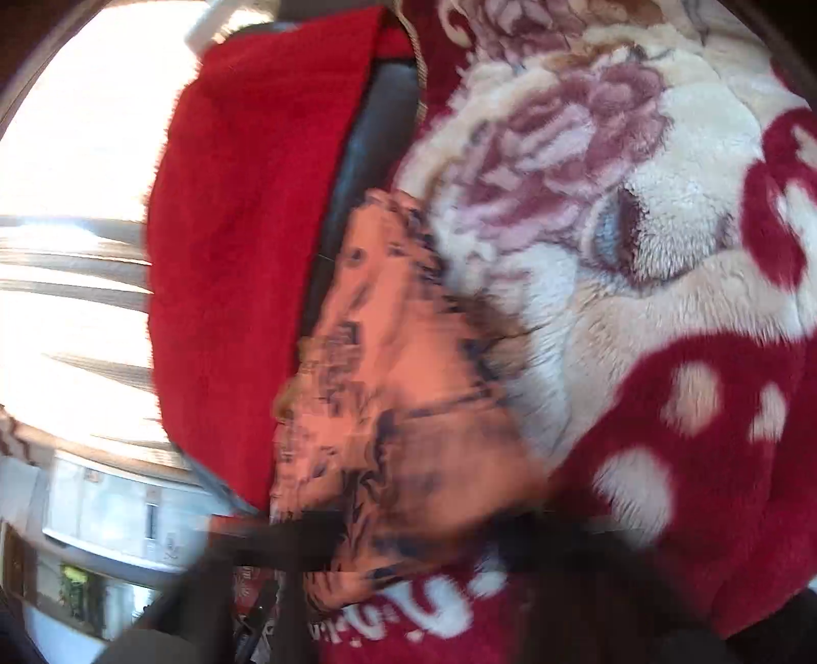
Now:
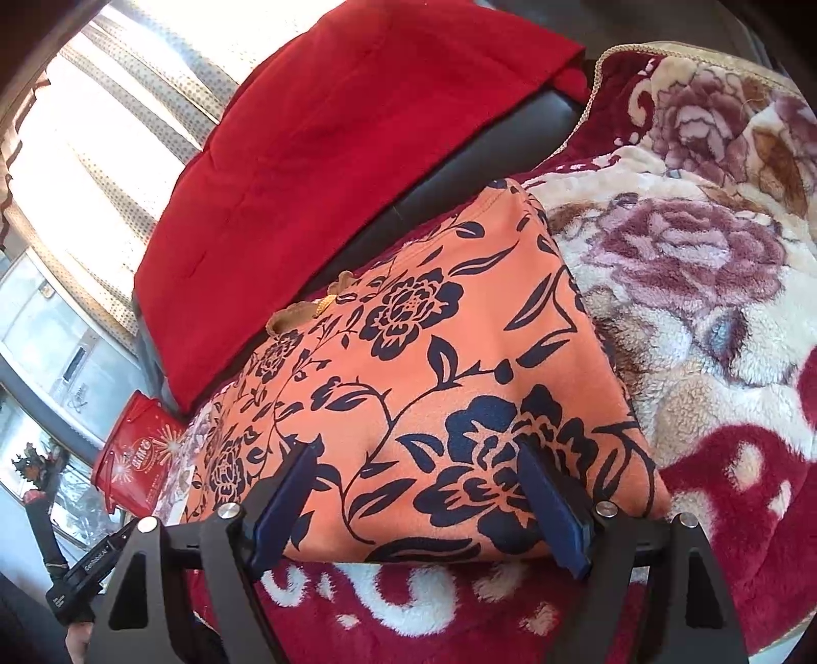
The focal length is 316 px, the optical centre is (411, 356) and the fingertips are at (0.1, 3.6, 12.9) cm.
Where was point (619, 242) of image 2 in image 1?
[480, 189]
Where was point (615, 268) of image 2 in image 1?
[480, 224]
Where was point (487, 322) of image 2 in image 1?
[381, 353]
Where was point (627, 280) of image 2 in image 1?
[493, 231]
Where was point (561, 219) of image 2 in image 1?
[428, 196]
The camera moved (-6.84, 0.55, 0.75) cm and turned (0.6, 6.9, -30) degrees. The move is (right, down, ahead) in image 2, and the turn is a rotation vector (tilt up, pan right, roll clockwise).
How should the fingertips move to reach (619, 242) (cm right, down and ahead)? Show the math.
Match in image 1: (480, 189)
Lens distortion: too large to triangulate
Estimated depth ≈ 15.6 cm
Right of the camera ≈ 12.9 cm
Down from the camera ≈ -7.1 cm
Offset = (right, down, depth) − fingertips = (12.9, -7.1, 15.6) − (0.1, 3.6, 12.9) = (12.8, -10.7, 2.7) cm
Between the fingers? no
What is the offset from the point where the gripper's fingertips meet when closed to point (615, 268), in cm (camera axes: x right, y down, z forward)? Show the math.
Match in image 1: (480, 224)
Lens distortion: too large to triangulate
Estimated depth ≈ 14.7 cm
Right of the camera ≈ 11.6 cm
Down from the camera ≈ -5.0 cm
Offset = (right, down, depth) − fingertips = (11.6, -5.0, 14.7) − (0.1, 3.6, 12.9) = (11.5, -8.6, 1.8) cm
Between the fingers? no
